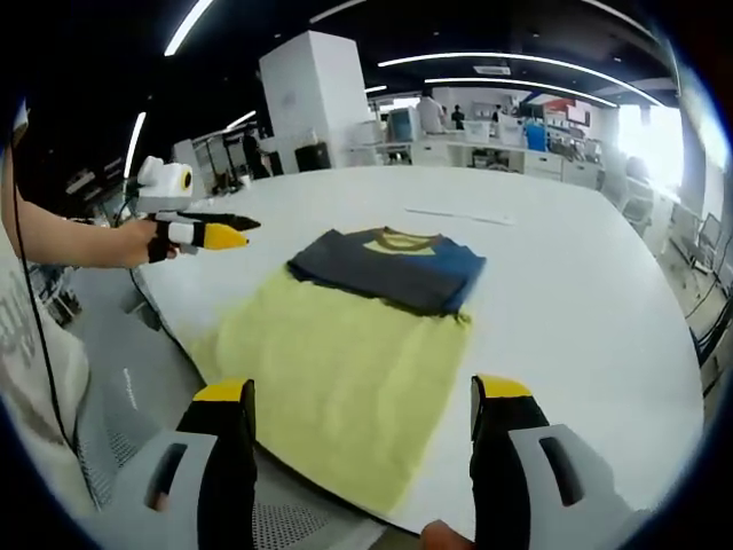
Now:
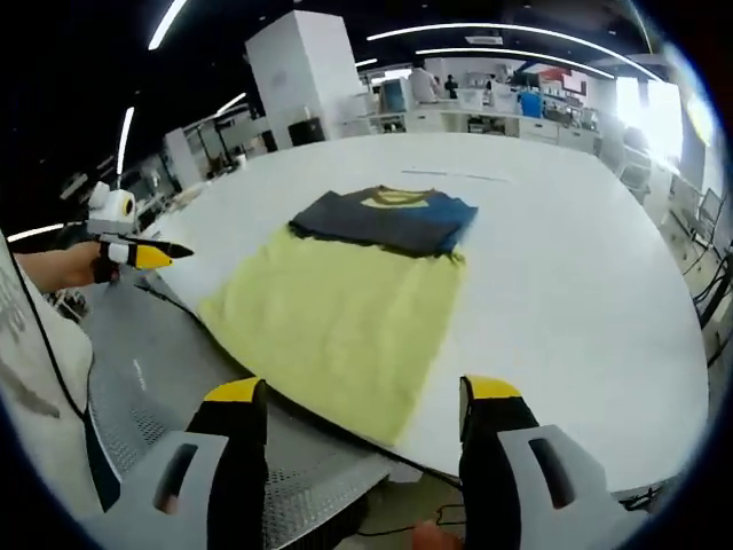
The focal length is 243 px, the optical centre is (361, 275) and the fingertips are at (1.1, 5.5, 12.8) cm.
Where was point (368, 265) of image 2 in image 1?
[369, 320]
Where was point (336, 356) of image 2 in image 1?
[332, 418]
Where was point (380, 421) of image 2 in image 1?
[375, 490]
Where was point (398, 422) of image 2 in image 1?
[394, 492]
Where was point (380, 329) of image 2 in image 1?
[380, 394]
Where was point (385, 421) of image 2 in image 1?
[380, 490]
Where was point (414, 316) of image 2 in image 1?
[416, 381]
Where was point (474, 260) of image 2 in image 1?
[481, 320]
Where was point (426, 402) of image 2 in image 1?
[424, 474]
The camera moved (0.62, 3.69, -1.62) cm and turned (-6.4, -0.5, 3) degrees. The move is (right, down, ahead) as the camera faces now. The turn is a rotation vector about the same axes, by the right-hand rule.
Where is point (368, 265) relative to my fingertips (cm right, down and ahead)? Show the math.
Match in image 1: (369, 320)
Lens distortion: small
Corrected for the turn = (369, 320) rotated by (6.4, 0.5, -3) degrees = (373, 292)
Shift in y = 292 - 265 = 27 px
Pixels from centre = 292 - 275 = 17 px
Depth = (focal length * move down - pixels from centre * move ahead) / shift = (243 * 3.69 - 17 * (-1.62)) / 27 = (896.67 - (-27.54)) / 27 = 924.21 / 27 = 34.2 cm
Right of the camera = (x - centre x) * depth / focal length = (368 - 361) * 34.2 / 243 = 1.0 cm
Down from the camera = (y - centre y) * depth / focal length = (265 - 275) * 34.2 / 243 = -1.4 cm
From the fingertips = (right, down, depth) - fingertips = (1.0, -1.4, 34.2) - (1.1, 5.5, 12.8) = (-0.1, -6.9, 21.4) cm
Is that point where the fingertips would close? no
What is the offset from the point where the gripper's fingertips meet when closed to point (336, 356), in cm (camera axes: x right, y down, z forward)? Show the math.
Match in image 1: (332, 418)
Lens distortion: too large to triangulate
Depth by eye ~ 23.8 cm
Right of the camera ~ -2.6 cm
Down from the camera ~ 8.3 cm
From the fingertips = (right, down, depth) - fingertips = (-2.6, 8.3, 23.8) - (1.1, 5.5, 12.8) = (-3.7, 2.8, 11.0) cm
Is that point where the fingertips would close? no
